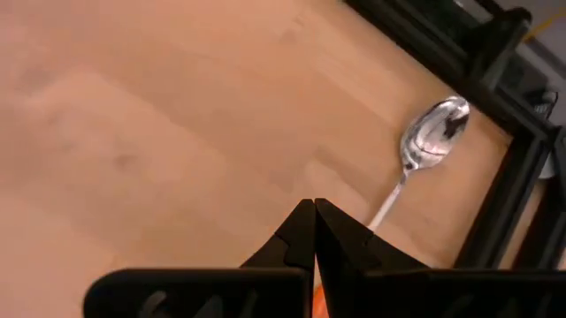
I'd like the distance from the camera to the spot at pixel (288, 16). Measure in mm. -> 223 mm
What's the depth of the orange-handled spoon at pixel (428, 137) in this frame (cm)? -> 24.1 cm
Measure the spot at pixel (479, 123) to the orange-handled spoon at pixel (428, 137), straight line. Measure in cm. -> 6.1 cm
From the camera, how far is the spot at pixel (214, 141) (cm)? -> 20.8 cm
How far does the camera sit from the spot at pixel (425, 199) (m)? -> 0.244 m
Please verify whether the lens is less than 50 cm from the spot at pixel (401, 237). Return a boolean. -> true
